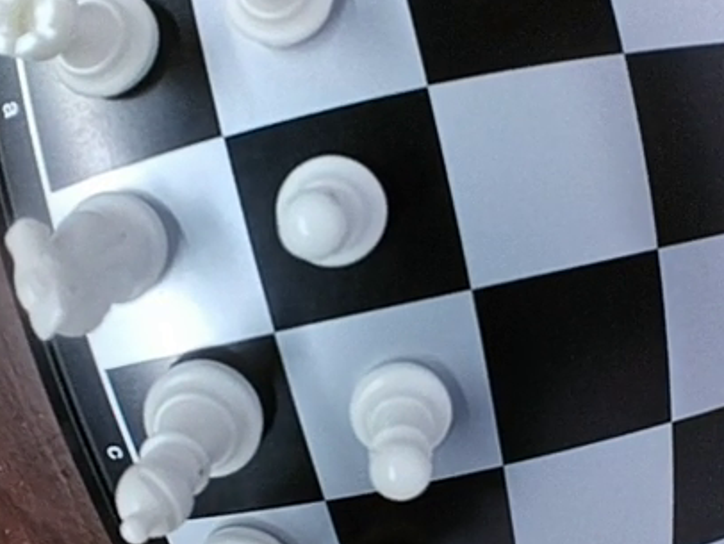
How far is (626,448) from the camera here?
0.096 metres

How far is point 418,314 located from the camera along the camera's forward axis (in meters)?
0.093

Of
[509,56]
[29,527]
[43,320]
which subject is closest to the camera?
[43,320]

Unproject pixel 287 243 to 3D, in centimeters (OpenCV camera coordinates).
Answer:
(-1.0, -0.4, 8.4)

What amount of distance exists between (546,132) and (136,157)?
0.207ft

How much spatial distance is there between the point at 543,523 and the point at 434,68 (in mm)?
80

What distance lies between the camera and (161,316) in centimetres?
9.5

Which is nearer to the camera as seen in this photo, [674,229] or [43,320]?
[43,320]

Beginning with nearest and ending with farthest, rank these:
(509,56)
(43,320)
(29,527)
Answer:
(43,320)
(509,56)
(29,527)

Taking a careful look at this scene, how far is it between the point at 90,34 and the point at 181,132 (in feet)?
0.069

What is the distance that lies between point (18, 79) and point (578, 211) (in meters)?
0.094

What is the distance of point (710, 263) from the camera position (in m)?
0.089

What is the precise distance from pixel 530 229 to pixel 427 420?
33 mm

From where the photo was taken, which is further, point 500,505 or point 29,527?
point 29,527

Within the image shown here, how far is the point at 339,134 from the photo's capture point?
0.289ft

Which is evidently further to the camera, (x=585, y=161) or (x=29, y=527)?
(x=29, y=527)

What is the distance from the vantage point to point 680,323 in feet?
0.301

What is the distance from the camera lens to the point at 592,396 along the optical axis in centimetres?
9.4

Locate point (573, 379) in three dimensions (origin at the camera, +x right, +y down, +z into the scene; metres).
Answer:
(0.035, 0.017, 0.094)

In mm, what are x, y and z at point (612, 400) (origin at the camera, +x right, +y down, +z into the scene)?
(42, 21, 95)

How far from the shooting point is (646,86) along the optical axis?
85mm

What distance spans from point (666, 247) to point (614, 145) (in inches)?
0.73

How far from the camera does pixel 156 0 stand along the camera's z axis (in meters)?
0.085
